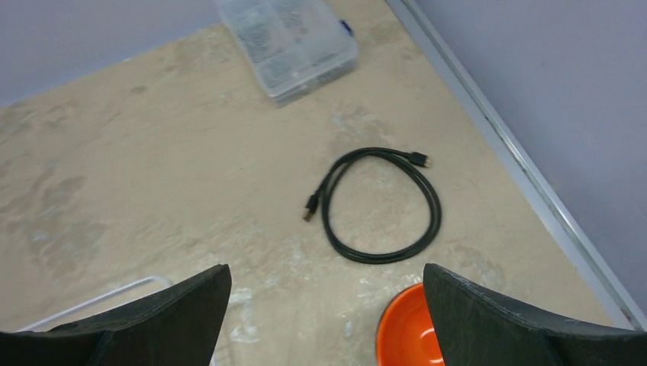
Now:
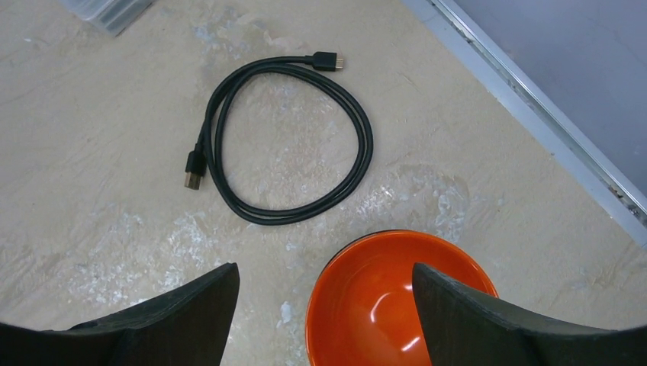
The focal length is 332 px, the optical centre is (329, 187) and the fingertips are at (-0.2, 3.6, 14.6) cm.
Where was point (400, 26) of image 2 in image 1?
[476, 148]
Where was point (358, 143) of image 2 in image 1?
[429, 221]
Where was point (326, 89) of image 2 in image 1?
[414, 178]
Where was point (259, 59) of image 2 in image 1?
[374, 147]
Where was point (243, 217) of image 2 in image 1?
[337, 250]
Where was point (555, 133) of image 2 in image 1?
[580, 253]
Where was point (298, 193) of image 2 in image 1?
[378, 244]
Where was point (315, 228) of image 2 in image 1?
[385, 272]
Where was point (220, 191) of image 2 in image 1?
[325, 227]
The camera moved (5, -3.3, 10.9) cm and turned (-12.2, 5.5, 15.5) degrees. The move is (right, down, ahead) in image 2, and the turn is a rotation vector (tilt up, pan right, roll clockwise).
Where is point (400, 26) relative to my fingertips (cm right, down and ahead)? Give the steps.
Same point in image 1: (476, 148)
Lens distortion: small
Without the rotation = (476, 148) rotated by (12.2, -5.5, -15.5) degrees = (422, 41)
Shift in x = 422 - 400 = 22 px
Pixels from centre = 422 - 329 = 93 px
Depth = (focal length × move right - pixels from centre × move ahead) / shift = (332 × 5 - 93 × 10.9) / 22 = (1660 - 1013.7) / 22 = 646.3 / 22 = 29.4 cm
Right of the camera = (x - centre x) × depth / focal length = (400 - 329) × 29.4 / 332 = 6.3 cm
Down from the camera = (y - centre y) × depth / focal length = (26 - 187) × 29.4 / 332 = -14.3 cm
Offset = (right, down, depth) - fingertips = (6.3, -14.3, 29.4) - (-0.2, 3.6, 14.6) = (6.5, -17.9, 14.8) cm
Between the fingers? no
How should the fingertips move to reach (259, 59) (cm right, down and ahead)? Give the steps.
Same point in image 1: (374, 147)
Lens distortion: small
Without the rotation = (374, 147) rotated by (12.2, -5.5, -15.5) degrees = (321, 67)
Shift in x = 321 - 259 = 62 px
Pixels from centre = 321 - 329 = -8 px
Depth = (focal length × move right - pixels from centre × move ahead) / shift = (332 × 5 - (-8) × 10.9) / 62 = (1660 - (-87.2)) / 62 = 1747.2 / 62 = 28.2 cm
Right of the camera = (x - centre x) × depth / focal length = (259 - 329) × 28.2 / 332 = -5.9 cm
Down from the camera = (y - centre y) × depth / focal length = (59 - 187) × 28.2 / 332 = -10.9 cm
Offset = (right, down, depth) - fingertips = (-5.9, -10.9, 28.2) - (-0.2, 3.6, 14.6) = (-5.7, -14.5, 13.6) cm
Between the fingers? no
